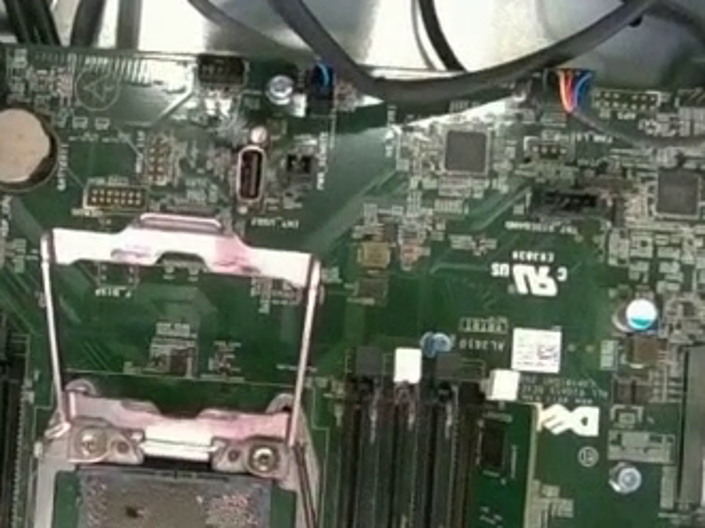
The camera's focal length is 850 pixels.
In this image, the depth of the cpu cover at [188, 252] is roughly 22.7 cm.
The depth of the surface at [211, 488] is 21.7 cm.
Looking at the green motherboard at [527, 277] and the surface at [518, 482], the one further back is the green motherboard at [527, 277].
The actual distance between the cpu cover at [188, 252] and the green motherboard at [527, 277] is close to 9.2 cm.
The distance between the lens and the surface at [458, 358] is 21.5 cm.
The surface at [158, 220] and the surface at [454, 324] sit about 8.5 cm from each other.
Seen from the camera, the surface at [397, 473] lies at a depth of 22.3 cm.
